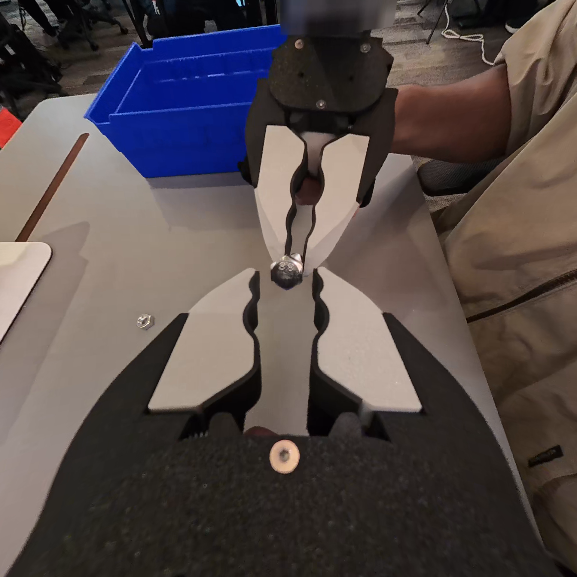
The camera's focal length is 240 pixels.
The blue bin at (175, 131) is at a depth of 320 millimetres.
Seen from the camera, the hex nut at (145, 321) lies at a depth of 285 millimetres.
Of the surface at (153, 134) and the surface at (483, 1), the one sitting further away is the surface at (483, 1).
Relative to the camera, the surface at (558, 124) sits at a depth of 201 millimetres.
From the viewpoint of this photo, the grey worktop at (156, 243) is 337 millimetres away.
